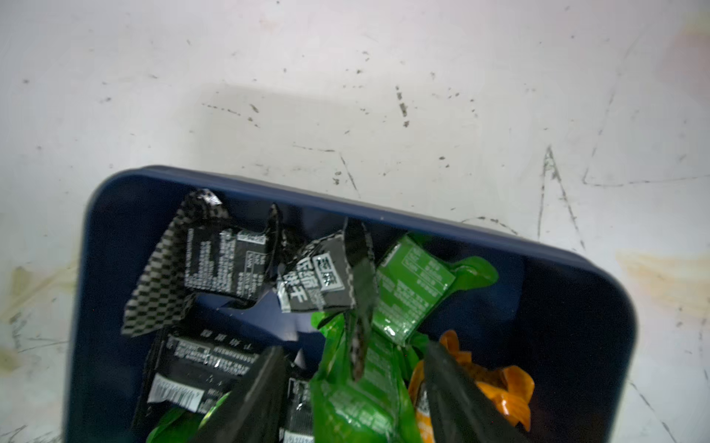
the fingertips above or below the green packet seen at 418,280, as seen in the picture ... Below.
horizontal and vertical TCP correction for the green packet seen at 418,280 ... 3.0 cm right, 1.2 cm up.
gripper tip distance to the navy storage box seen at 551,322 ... 9.0 cm.
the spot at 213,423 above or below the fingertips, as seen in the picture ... Below.
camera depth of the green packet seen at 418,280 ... 11.6 cm.
